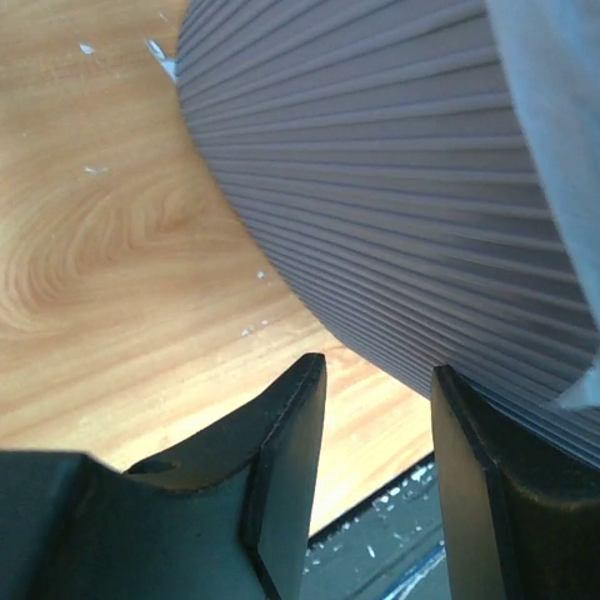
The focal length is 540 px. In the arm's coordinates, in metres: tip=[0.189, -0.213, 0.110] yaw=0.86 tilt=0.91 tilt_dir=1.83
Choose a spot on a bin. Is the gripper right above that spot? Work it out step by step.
Bin: at (390, 189)
Going straight down, the gripper lands at: (239, 314)
Error right in the image ≈ -0.016 m (measured in the arm's xy plane; from this camera angle, the point appears right of the landing spot)
Error up in the image ≈ 0.048 m
Image right, in the arm's axes = (cos(yaw), sin(yaw)) = (cos(0.86), sin(0.86)) = (0.652, 0.758)
Image up, in the arm's axes = (-sin(yaw), cos(yaw)) = (-0.758, 0.652)
Move = error right × image right + error up × image up = -0.016 × (0.652, 0.758) + 0.048 × (-0.758, 0.652) = (-0.047, 0.019) m
Goal = tip + move = (0.189, -0.213) + (-0.047, 0.019) = (0.142, -0.194) m
Length of the move = √((-0.047)² + 0.019²) = 0.051 m
Lined up (within 0.02 m)? 0.051 ≥ 0.02, so no
